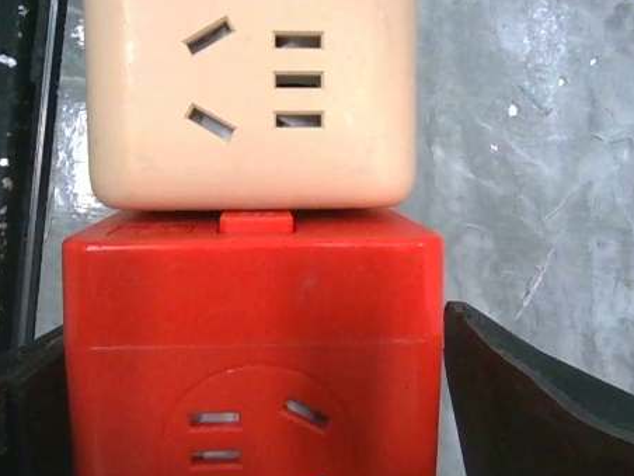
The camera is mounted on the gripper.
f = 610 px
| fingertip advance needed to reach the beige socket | 0.8 centimetres |
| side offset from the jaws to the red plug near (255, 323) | 0.2 centimetres left |
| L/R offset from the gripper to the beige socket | 0.4 centimetres left |
